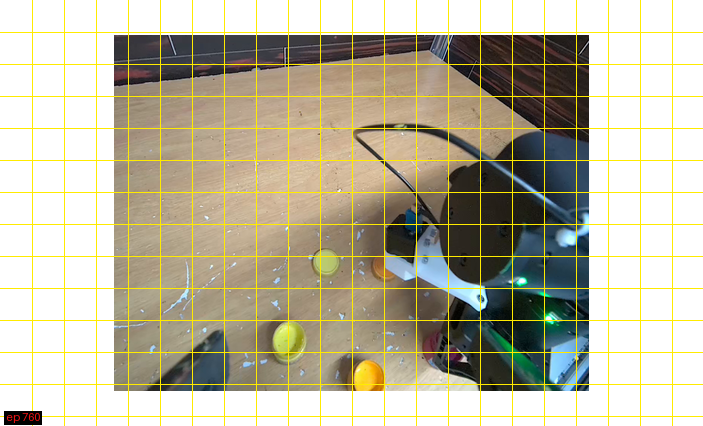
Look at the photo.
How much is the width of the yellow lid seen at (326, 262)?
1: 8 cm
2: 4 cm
2: 4 cm
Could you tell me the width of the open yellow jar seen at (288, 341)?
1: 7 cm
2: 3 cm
2: 3 cm
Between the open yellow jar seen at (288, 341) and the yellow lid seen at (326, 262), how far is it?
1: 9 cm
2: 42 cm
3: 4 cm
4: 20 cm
1: 9 cm
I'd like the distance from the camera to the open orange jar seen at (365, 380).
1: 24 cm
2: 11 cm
1: 24 cm
